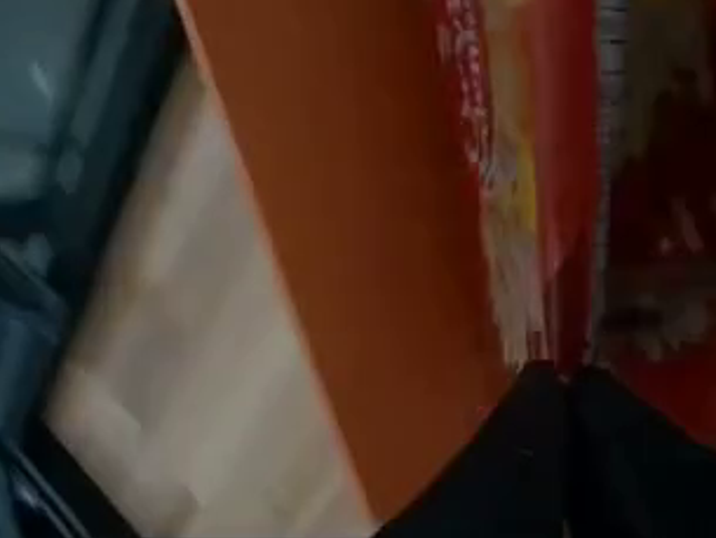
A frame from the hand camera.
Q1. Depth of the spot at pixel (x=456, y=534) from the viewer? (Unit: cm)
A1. Around 6.0 cm.

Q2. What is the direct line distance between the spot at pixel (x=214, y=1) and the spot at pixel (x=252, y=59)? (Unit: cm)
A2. I'd say 1.2 cm.

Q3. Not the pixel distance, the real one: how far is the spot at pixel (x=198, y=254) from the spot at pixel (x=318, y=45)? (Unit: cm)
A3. Roughly 18.8 cm in a straight line.

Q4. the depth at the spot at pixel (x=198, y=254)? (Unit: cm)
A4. It's about 33.8 cm away.

